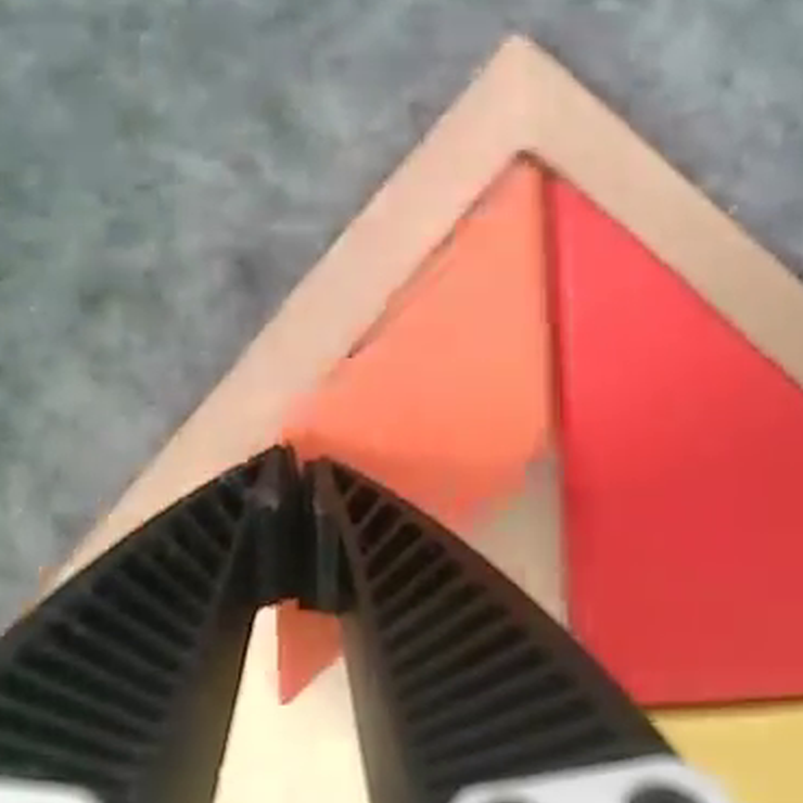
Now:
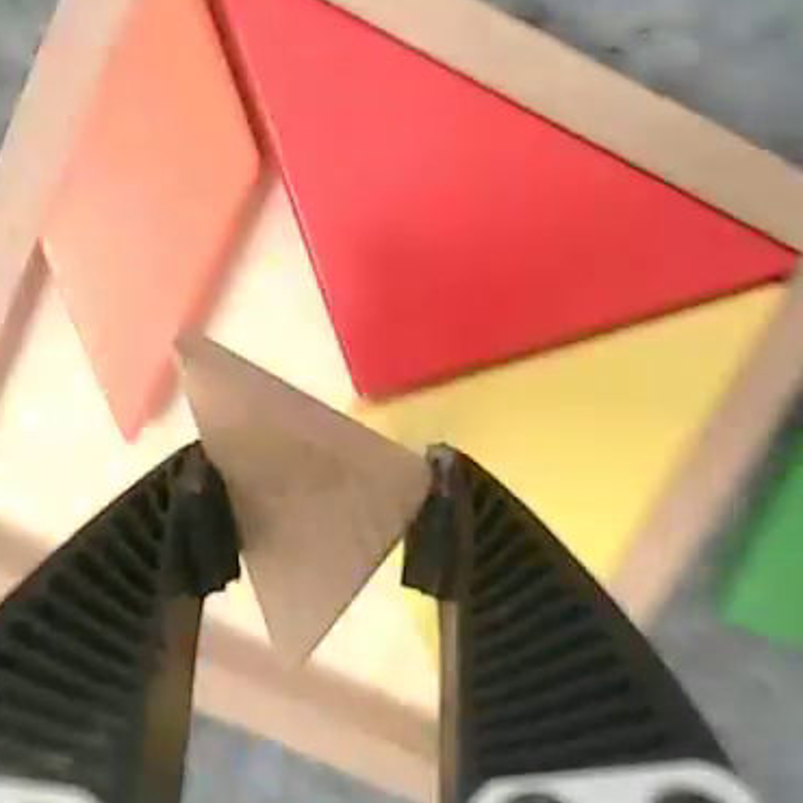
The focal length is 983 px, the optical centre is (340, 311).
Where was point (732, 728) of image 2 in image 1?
out of view
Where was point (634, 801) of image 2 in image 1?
on the gripper
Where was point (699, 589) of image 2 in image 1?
out of view
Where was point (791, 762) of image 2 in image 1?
out of view
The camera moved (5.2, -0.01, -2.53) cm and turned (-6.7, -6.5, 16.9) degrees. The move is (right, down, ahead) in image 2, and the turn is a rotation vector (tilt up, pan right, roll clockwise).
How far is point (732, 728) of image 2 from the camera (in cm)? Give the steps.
Match in image 1: out of view, so can't triangulate
Estimated depth ≈ 17.4 cm
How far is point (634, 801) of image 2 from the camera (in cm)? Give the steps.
Match in image 1: it moves with the camera, so can't triangulate
Estimated depth ≈ 7.3 cm
